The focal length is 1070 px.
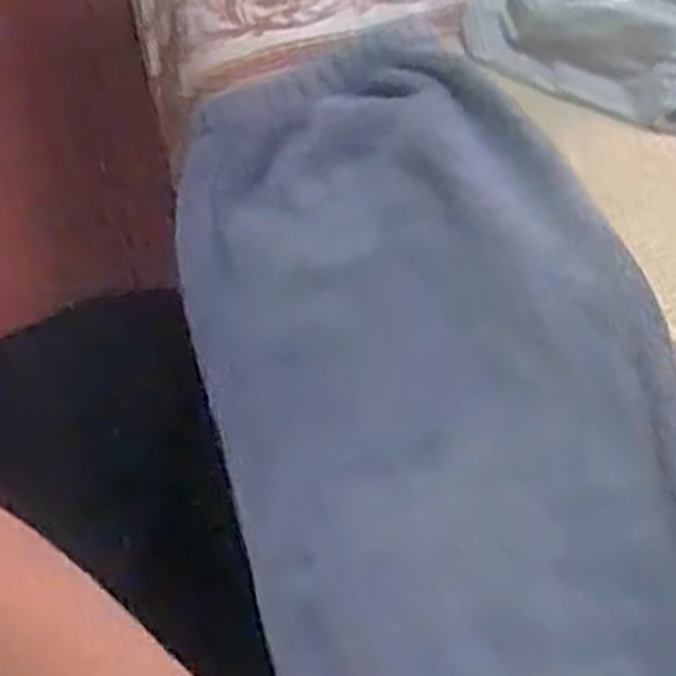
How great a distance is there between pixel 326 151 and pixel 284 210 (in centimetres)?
4.4

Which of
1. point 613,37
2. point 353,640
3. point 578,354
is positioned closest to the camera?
point 353,640

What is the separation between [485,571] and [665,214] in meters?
0.28

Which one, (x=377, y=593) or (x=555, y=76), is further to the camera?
(x=555, y=76)

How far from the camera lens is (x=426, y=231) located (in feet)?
1.91

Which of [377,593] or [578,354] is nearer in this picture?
[377,593]

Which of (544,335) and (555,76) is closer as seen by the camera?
(544,335)

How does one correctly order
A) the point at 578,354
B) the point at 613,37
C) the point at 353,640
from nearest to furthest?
the point at 353,640, the point at 578,354, the point at 613,37

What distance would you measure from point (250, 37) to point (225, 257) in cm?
23.6

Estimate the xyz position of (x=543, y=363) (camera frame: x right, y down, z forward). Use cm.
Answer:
(10.3, 1.3, 53.2)

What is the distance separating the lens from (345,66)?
647 mm

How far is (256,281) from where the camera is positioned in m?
0.59

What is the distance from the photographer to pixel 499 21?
723 millimetres

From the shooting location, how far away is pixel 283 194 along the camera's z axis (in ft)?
2.00

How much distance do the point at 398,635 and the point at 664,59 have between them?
0.41 metres

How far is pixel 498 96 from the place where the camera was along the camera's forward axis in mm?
631

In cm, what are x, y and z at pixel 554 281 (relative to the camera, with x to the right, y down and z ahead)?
(11.3, -2.9, 55.2)

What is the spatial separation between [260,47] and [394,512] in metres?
0.40

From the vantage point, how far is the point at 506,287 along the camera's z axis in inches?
21.86

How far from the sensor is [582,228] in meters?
0.57

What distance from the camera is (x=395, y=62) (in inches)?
25.17

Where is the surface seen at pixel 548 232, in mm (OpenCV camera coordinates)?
(113, -57, 570)

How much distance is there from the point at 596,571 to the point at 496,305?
0.15 m
